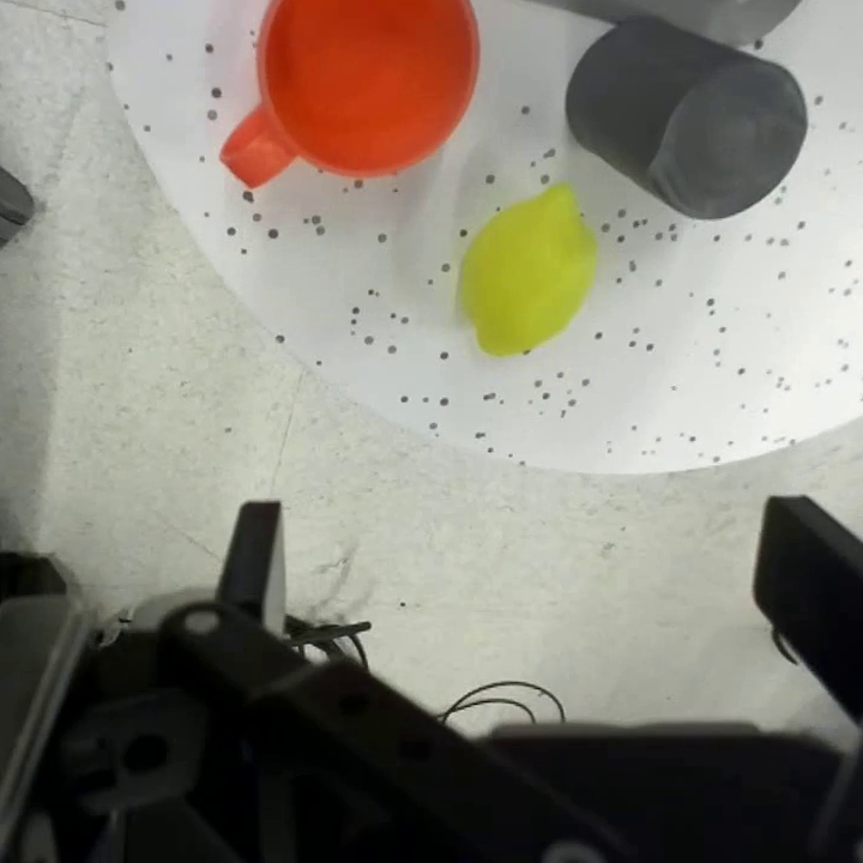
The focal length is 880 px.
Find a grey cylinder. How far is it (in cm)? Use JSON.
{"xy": [677, 116], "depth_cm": 22.3}
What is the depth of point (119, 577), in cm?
98.1
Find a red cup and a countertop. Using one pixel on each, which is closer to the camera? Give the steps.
Red cup: pixel (368, 85), depth ≈ 23.8 cm
Countertop: pixel (737, 388), depth ≈ 35.0 cm
Compare the depths: 23.8 < 35.0
Closer to the camera: red cup
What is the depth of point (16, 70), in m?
0.71
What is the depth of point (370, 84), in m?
0.24
